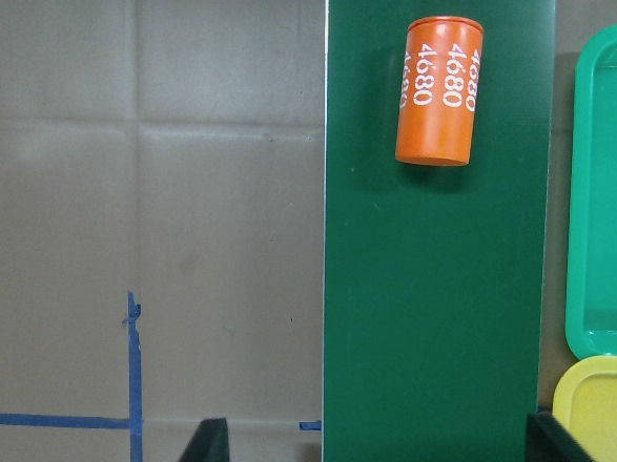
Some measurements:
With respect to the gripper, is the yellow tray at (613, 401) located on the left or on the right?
right
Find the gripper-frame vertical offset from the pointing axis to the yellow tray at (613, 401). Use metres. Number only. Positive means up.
-0.091
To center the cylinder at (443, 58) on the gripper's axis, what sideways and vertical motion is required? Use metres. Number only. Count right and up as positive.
[0.047, 0.158]
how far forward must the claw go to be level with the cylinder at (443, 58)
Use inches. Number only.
5.1
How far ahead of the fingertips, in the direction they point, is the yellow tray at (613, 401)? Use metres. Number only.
0.241
